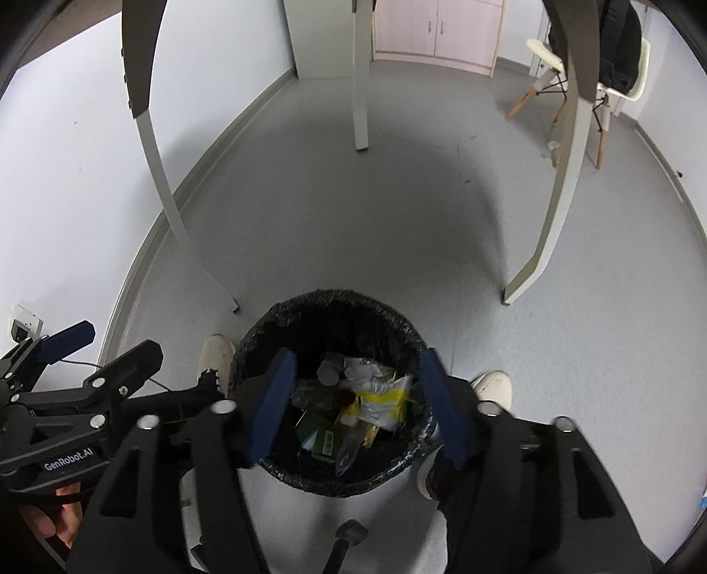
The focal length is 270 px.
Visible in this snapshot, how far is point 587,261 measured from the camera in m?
0.619

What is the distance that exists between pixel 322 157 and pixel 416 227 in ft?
1.379

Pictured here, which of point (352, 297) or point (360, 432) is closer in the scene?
point (352, 297)

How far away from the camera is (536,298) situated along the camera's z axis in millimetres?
585

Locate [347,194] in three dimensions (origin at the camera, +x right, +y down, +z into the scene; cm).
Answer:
(-3.6, -26.9, 75.6)

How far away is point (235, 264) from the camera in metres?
0.680

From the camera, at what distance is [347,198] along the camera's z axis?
75.0 cm

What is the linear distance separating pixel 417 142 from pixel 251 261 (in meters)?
0.685

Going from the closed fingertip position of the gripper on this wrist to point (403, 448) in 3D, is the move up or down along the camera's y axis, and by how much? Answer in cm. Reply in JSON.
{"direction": "down", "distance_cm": 14.6}

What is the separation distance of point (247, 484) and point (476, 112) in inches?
60.45

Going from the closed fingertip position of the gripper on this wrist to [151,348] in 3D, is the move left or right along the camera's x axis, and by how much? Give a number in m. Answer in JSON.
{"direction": "left", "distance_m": 0.107}

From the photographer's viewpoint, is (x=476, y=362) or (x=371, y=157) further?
(x=371, y=157)

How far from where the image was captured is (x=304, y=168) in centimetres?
82.5

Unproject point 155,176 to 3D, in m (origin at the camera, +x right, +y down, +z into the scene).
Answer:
(-0.284, -0.155, 0.276)

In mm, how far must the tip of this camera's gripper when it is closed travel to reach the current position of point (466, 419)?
66

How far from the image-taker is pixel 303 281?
2.113ft

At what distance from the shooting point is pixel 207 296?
64.4 cm

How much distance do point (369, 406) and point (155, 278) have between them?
0.754 m

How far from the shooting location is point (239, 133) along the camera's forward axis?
97.9 centimetres

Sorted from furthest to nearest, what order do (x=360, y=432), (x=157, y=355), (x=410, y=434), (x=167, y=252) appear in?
(x=167, y=252), (x=360, y=432), (x=410, y=434), (x=157, y=355)

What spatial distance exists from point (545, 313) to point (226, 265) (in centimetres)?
84.8

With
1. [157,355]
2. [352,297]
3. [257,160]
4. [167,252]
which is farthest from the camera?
[257,160]

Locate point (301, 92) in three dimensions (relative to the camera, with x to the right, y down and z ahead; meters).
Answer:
(-0.306, -1.015, 1.124)

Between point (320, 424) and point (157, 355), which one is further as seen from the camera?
point (320, 424)

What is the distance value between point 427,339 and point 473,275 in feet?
0.660

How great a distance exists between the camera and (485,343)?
0.550m

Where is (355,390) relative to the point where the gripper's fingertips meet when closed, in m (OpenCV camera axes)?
(-0.008, 0.123, 0.275)
